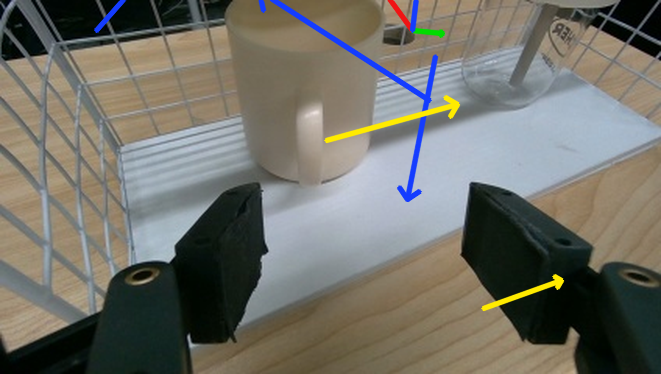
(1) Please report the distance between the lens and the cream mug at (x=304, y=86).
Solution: roughly 15.8 centimetres
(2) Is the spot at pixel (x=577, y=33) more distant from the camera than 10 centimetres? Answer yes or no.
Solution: yes
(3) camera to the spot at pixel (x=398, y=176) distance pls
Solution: roughly 22.6 centimetres
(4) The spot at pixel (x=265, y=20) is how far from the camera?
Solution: roughly 18.5 centimetres
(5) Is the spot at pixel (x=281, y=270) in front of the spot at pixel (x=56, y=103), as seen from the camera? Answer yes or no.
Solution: yes
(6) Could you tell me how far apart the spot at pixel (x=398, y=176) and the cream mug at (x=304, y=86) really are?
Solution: roughly 9.7 centimetres
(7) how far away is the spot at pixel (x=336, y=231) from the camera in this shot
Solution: roughly 19.8 centimetres
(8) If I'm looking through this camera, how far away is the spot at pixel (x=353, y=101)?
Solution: roughly 17.6 centimetres
